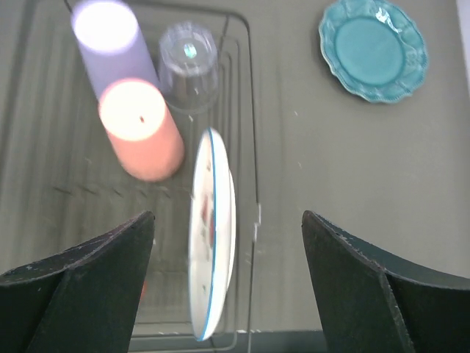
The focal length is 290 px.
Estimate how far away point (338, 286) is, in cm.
10.0
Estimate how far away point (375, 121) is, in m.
0.49
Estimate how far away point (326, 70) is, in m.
0.49
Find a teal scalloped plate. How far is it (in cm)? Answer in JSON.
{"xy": [372, 44], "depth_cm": 50.9}
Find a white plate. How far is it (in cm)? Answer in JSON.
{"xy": [213, 287], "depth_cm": 19.8}
